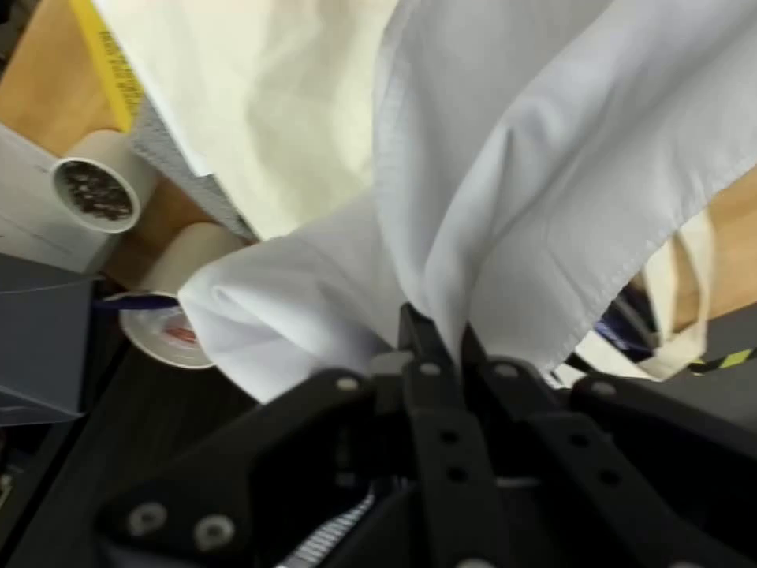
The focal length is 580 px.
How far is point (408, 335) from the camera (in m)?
0.155
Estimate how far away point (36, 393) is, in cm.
54.0
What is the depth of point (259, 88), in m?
0.413
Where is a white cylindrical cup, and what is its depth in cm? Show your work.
Position in the image: (99, 151)
Opposite edges: (72, 147), (138, 218)
Size in the image = √((138 − 72)² + (218 − 147)²) = 97 px
True size ≈ 7.8 cm
Depth = focal length × true size / size in the image = 580 × 7.8 / 97 = 46.6 cm
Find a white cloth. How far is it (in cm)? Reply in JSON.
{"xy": [576, 113], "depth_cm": 15.7}
